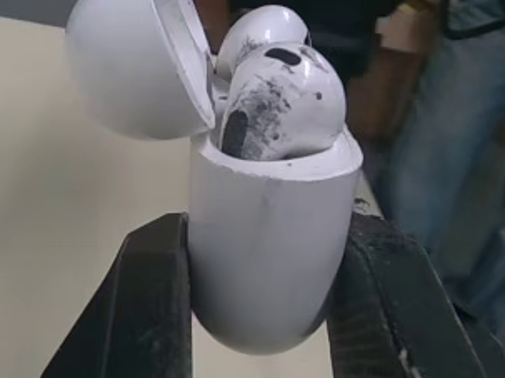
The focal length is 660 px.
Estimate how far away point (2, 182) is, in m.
0.312
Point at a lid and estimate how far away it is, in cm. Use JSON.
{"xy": [139, 50], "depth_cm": 6.8}
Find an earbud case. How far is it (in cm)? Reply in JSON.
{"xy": [267, 222], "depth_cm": 7.1}
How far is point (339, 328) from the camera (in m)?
0.080
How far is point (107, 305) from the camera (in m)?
0.072
